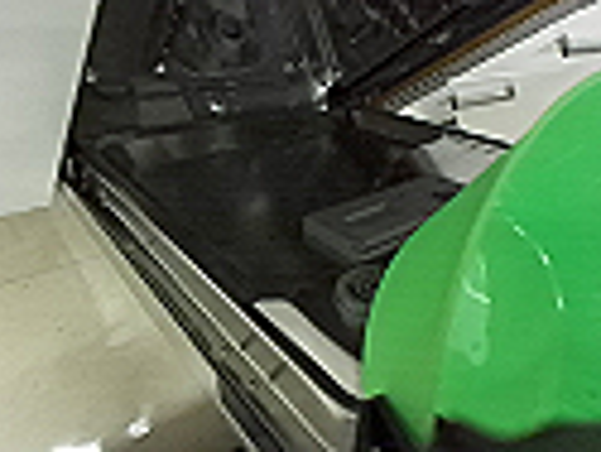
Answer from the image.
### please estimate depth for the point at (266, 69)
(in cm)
It's roughly 85.7 cm from the lens.

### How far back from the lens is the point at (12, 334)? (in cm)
Around 75.7 cm.

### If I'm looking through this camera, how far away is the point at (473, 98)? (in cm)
89.2 cm or so.

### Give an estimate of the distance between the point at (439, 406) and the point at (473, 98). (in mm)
approx 909 mm

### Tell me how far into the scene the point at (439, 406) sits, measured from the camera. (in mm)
I'd estimate 101 mm.

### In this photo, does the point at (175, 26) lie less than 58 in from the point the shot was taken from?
Yep.

